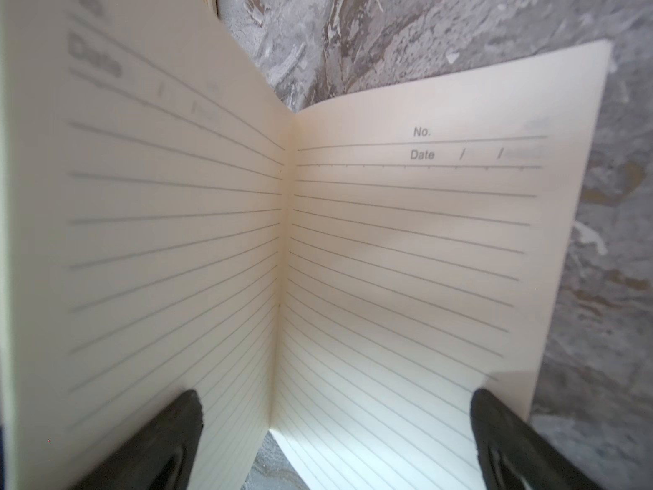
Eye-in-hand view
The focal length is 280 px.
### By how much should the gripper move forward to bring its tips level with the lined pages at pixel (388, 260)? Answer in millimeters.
Roughly 46 mm ahead of the tips.

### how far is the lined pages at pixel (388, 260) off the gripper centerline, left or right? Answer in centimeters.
About 2 cm right.

